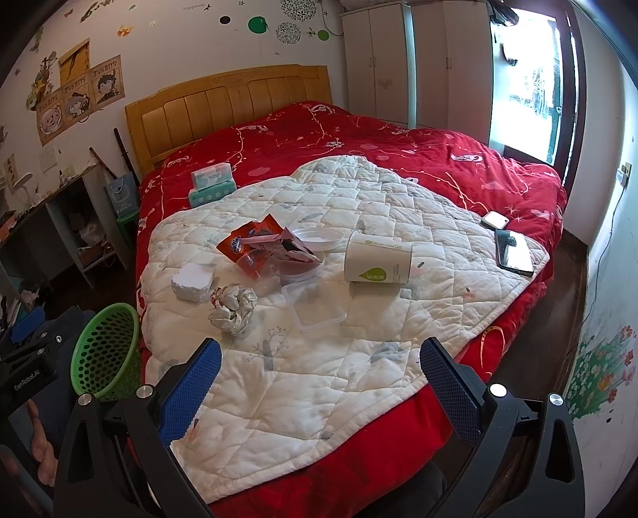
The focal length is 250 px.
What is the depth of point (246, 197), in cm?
65.1
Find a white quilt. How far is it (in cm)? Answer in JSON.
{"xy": [359, 379], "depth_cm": 24.0}
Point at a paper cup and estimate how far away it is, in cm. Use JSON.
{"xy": [378, 263], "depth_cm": 30.2}
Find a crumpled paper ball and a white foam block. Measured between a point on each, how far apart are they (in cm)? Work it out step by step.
Crumpled paper ball: pixel (233, 309), depth ≈ 28.6 cm
White foam block: pixel (192, 281), depth ≈ 33.7 cm
Difference in the image plane ≈ 9.2 cm
Depth difference = 33.7 − 28.6 = 5.1 cm
Straight-line distance = √(difference in the image plane² + depth difference²) = √(9.2² + 5.1²) = 10.5 cm
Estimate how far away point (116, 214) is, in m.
1.362
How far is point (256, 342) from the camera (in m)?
0.283
